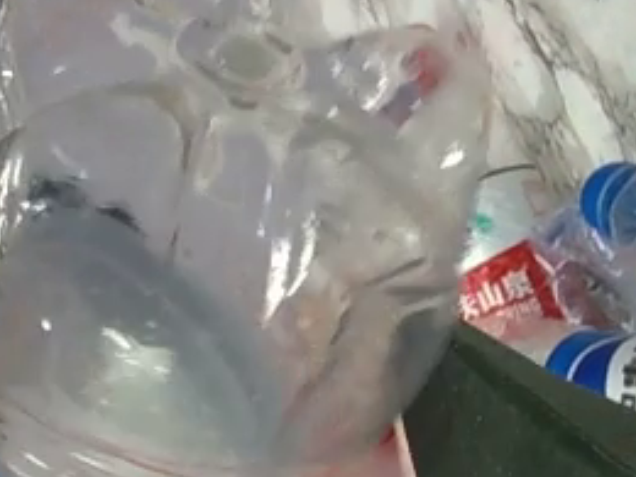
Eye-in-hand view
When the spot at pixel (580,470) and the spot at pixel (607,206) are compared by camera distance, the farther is the spot at pixel (607,206).
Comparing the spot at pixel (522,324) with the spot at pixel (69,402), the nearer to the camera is the spot at pixel (69,402).
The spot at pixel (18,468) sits 11.4 centimetres from the camera.
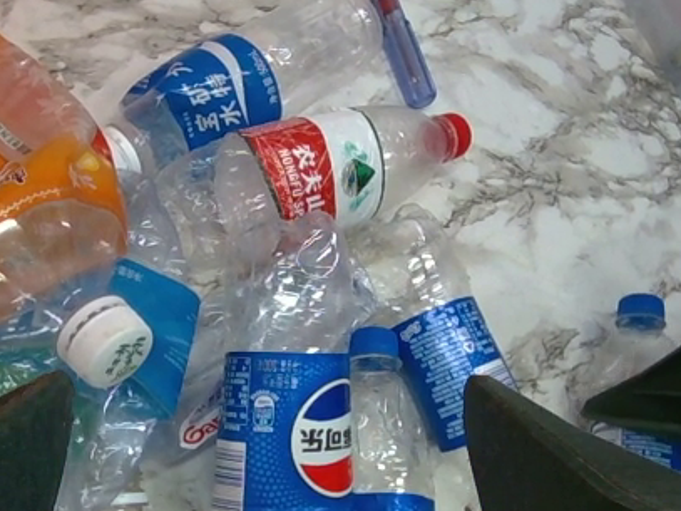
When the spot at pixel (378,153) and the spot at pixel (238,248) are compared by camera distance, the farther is the spot at pixel (378,153).
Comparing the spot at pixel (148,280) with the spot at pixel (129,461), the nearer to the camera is the spot at pixel (129,461).
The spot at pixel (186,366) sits 28.7 centimetres from the camera.
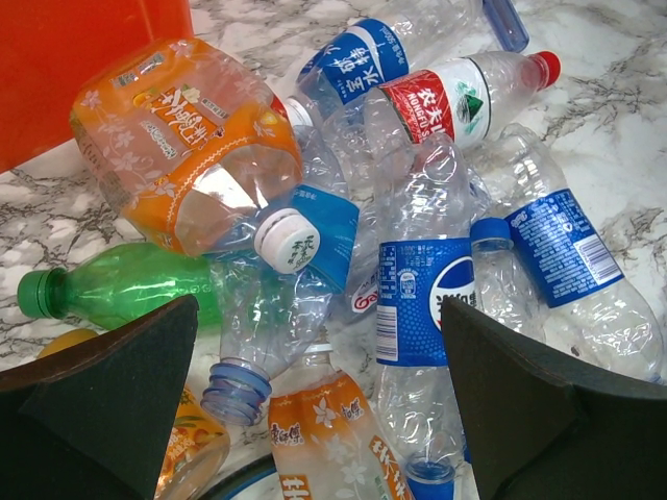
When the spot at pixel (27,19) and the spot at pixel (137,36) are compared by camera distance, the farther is the spot at pixel (137,36).
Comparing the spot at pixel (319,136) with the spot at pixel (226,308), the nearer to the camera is the spot at pixel (226,308).
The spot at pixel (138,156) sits 23.7 centimetres from the camera.
